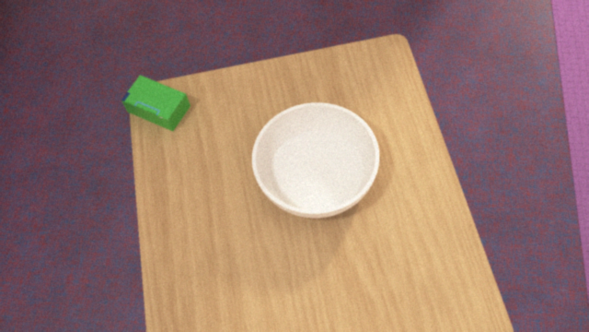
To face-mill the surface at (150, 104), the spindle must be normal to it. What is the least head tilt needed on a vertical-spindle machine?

0°

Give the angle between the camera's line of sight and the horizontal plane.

61°

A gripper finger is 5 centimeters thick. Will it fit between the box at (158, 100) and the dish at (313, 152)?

yep

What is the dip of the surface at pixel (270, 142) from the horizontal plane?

67°

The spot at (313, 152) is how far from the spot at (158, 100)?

18 centimeters

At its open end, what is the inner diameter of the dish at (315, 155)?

12 centimeters

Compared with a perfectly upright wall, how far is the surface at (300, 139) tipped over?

89°

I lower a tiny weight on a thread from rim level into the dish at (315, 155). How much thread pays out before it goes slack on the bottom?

3 centimeters

